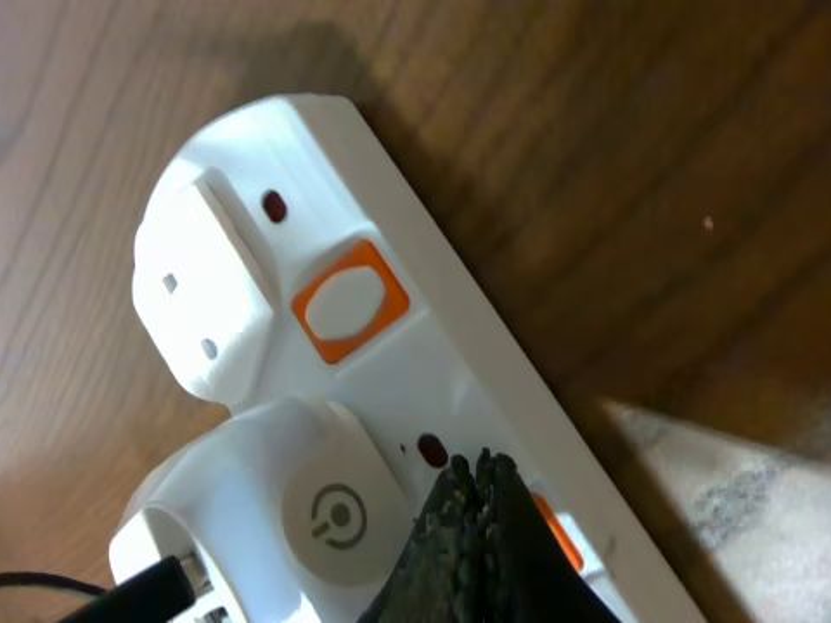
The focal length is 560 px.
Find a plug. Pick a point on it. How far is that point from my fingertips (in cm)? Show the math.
Where the fingertips would meet: pixel (457, 515), depth ~ 9.5 cm
Plug: pixel (205, 305), depth ~ 12.0 cm
Ahead = object depth - fingertip depth = 12.0 - 9.5 = 2.5 cm
Right of the fingertips ~ -5.4 cm
Down from the fingertips ~ -3.6 cm
Total distance = sqrt(ahead**2 + right**2 + down**2) = sqrt(2.5**2 + (-5.4)**2 + (-3.6)**2) = 7.0 cm
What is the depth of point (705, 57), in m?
0.081
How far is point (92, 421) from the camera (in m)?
0.256
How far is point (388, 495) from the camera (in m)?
0.091
